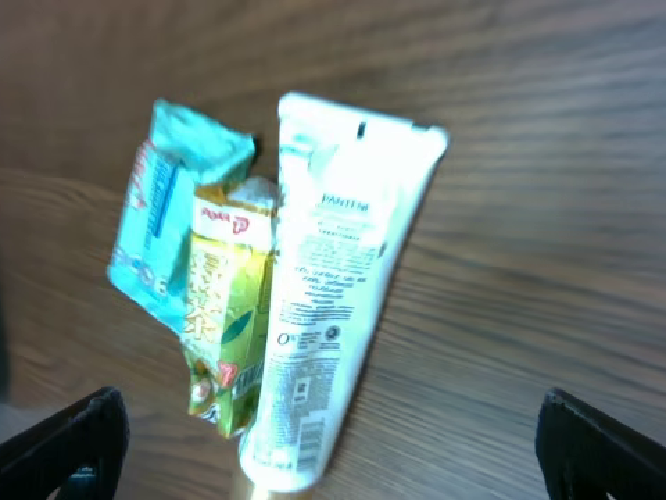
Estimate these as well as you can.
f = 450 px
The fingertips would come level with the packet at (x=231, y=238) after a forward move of 132 mm.
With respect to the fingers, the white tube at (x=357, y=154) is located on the right.
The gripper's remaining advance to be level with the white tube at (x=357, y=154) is 126 mm.
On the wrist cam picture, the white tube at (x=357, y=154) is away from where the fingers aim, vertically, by 26 mm up.
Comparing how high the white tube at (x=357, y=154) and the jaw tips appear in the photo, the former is higher.
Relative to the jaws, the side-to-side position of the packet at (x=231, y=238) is 50 mm left.
